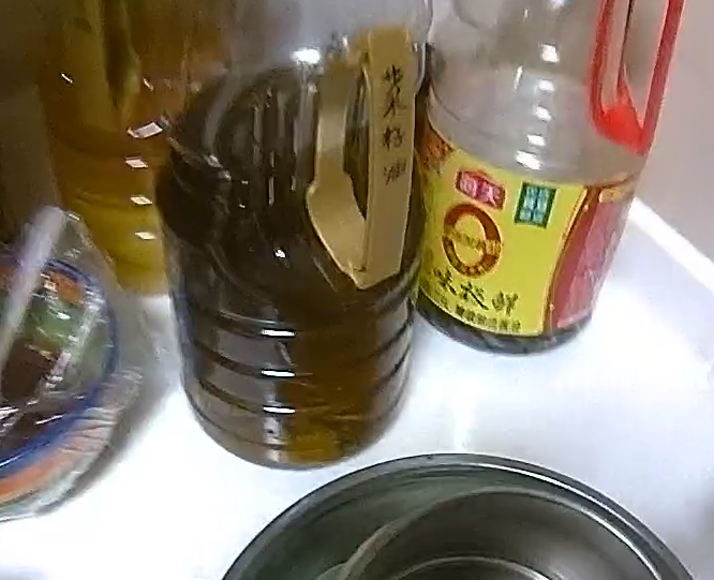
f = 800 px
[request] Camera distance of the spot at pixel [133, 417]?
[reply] Around 0.388 m.
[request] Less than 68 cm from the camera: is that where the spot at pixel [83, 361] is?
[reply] Yep.
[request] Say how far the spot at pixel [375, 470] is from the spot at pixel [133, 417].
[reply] Around 0.136 m.
